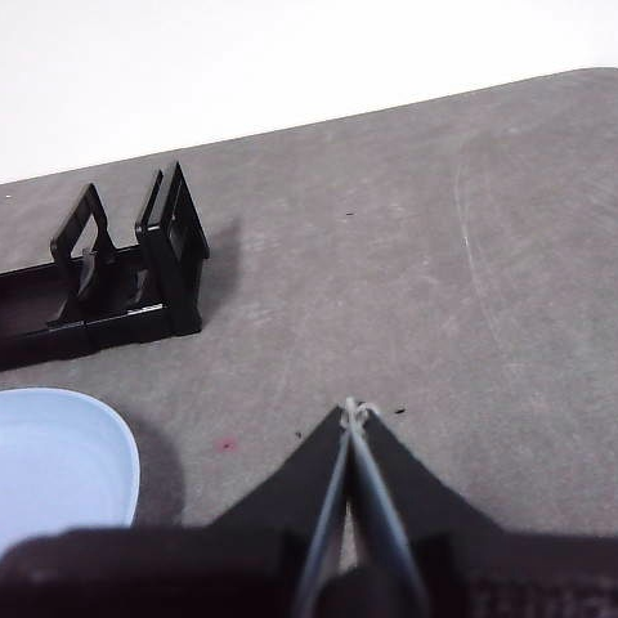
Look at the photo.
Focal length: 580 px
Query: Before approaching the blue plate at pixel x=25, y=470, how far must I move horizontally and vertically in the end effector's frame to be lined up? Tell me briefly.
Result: Move 172 mm left and 116 mm down.
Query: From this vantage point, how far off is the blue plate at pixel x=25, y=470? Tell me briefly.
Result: I'd estimate 301 mm.
